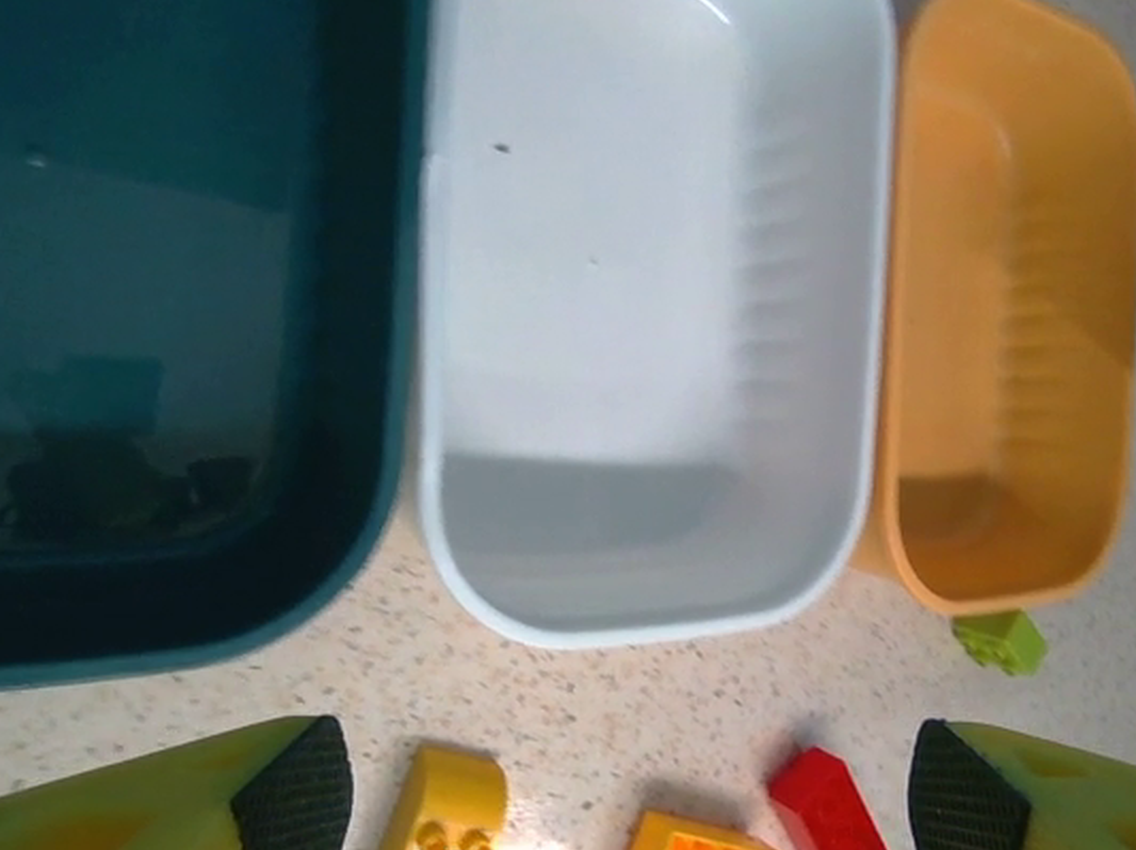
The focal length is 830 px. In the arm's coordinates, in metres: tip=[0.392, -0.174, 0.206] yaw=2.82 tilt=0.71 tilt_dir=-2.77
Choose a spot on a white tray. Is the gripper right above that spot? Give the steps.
White tray: pixel (663, 118)
Where the gripper would land: (341, 581)
Error right in the image: about 0.134 m
Error up in the image: about 0.153 m
Image right, in the arm's axes = (cos(yaw), sin(yaw)) = (cos(2.82), sin(2.82)) = (-0.949, 0.316)
Image up, in the arm's axes = (-sin(yaw), cos(yaw)) = (-0.316, -0.949)
Move = error right * image right + error up * image up = 0.134 * (-0.949, 0.316) + 0.153 * (-0.316, -0.949) = (-0.176, -0.103) m
Goal = tip + move = (0.392, -0.174) + (-0.176, -0.103) = (0.216, -0.277) m
Length of the move = sqrt((-0.176)^2 + (-0.103)^2) = 0.204 m
Lined up (within 0.02 m)? 0.204 >= 0.02, so no
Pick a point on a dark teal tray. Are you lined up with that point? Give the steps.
Dark teal tray: pixel (180, 128)
Where the gripper would land: (341, 581)
Error right in the image: about -0.029 m
Error up in the image: about 0.121 m
Image right, in the arm's axes = (cos(yaw), sin(yaw)) = (cos(2.82), sin(2.82)) = (-0.949, 0.316)
Image up, in the arm's axes = (-sin(yaw), cos(yaw)) = (-0.316, -0.949)
Move = error right * image right + error up * image up = -0.029 * (-0.949, 0.316) + 0.121 * (-0.316, -0.949) = (-0.011, -0.124) m
Goal = tip + move = (0.392, -0.174) + (-0.011, -0.124) = (0.381, -0.298) m
Length of the move = sqrt((-0.011)^2 + (-0.124)^2) = 0.124 m
Lined up (within 0.02 m)? 0.124 >= 0.02, so no
